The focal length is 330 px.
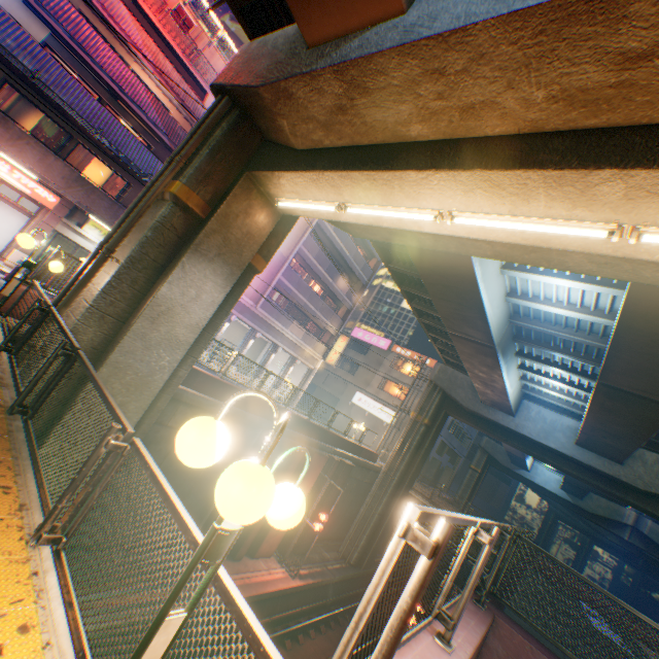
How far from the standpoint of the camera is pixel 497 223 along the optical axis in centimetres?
511

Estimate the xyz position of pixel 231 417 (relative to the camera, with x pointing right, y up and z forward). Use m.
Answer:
(-4.07, -3.64, 13.63)

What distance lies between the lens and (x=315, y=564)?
19.6 m

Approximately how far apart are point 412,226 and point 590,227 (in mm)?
2925

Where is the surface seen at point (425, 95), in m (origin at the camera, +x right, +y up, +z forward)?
(1.38, 3.35, 4.72)

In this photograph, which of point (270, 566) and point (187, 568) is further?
point (270, 566)

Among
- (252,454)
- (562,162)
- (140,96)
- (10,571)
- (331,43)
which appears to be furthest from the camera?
(140,96)

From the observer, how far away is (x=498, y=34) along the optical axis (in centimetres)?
365

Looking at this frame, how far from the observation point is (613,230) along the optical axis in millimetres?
4242

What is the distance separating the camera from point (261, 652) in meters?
1.80

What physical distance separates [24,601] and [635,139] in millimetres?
7120

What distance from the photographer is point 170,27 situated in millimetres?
21953

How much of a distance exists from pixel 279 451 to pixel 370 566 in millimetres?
14882

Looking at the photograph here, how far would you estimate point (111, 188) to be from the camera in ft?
59.7

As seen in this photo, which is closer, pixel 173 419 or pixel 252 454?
pixel 173 419

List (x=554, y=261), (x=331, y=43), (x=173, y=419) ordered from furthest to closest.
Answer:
(x=173, y=419)
(x=554, y=261)
(x=331, y=43)

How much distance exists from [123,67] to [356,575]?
3348 centimetres

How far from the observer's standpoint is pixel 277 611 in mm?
15578

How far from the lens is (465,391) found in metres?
23.2

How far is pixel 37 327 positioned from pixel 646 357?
14.2 metres

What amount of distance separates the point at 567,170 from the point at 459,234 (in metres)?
2.14

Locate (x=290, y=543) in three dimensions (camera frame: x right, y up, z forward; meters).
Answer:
(-2.11, -11.70, 18.05)

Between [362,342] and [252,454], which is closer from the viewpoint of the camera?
[252,454]
